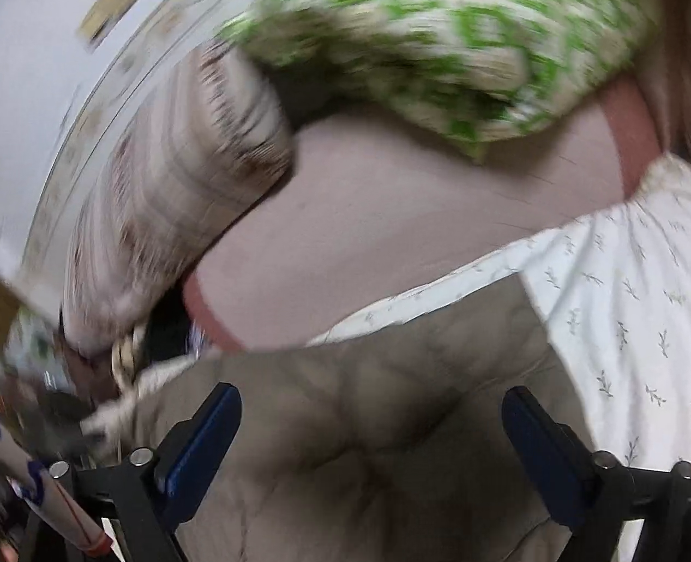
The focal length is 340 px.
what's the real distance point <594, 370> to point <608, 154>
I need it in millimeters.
288 mm
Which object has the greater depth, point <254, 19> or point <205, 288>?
point <205, 288>
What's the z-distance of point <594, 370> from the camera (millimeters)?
223 mm
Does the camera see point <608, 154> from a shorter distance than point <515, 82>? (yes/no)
no
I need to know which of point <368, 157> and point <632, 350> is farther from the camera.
point <368, 157>
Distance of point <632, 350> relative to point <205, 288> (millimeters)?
585 mm
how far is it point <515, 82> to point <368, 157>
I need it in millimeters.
210 mm
